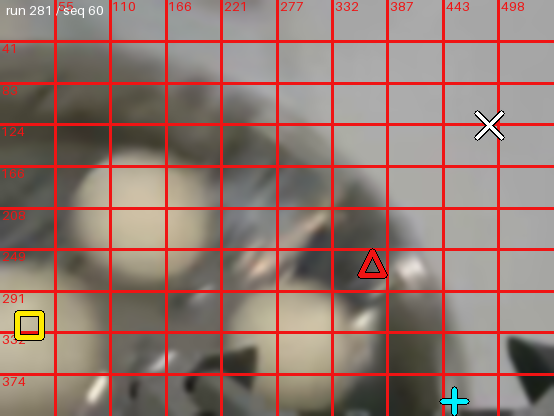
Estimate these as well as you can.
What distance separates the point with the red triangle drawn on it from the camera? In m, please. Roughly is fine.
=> 0.37 m.
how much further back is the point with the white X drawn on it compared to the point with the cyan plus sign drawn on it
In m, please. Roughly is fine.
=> 0.25 m.
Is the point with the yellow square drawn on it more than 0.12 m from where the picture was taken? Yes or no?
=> Yes.
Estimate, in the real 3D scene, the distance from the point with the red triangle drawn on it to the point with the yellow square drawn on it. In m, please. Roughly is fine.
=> 0.19 m.
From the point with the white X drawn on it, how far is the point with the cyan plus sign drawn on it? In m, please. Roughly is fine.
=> 0.33 m.
